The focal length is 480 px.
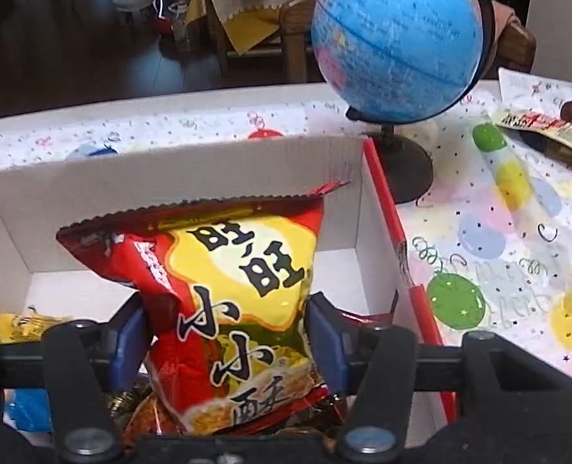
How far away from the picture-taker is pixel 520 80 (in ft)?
1.800

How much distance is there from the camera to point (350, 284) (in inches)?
13.96

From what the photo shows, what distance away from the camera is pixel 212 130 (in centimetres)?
49.7

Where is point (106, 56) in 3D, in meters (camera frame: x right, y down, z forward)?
(-0.947, -0.932, 2.292)

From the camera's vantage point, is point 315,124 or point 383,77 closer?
point 383,77

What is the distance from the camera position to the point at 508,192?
1.298 feet

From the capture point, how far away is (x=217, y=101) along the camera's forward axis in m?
0.539

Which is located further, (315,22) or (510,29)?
(510,29)

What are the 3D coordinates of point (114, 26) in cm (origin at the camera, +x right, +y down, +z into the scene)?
(-103.4, -125.7, 259.7)

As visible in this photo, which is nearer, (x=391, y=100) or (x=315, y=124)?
(x=391, y=100)

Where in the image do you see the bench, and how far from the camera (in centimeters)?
(530, 269), 35.4 centimeters

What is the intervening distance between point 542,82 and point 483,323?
1.296 ft

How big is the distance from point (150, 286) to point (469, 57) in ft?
0.946

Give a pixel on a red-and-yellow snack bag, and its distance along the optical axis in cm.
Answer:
(236,301), 12.4 cm

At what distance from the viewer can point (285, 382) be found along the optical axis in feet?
0.432

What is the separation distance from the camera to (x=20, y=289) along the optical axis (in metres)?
0.339

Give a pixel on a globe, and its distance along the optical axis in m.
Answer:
[399,39], 0.292 m

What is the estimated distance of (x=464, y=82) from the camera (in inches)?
12.76

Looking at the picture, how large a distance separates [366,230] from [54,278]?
249mm

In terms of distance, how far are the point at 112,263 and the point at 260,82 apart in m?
1.898
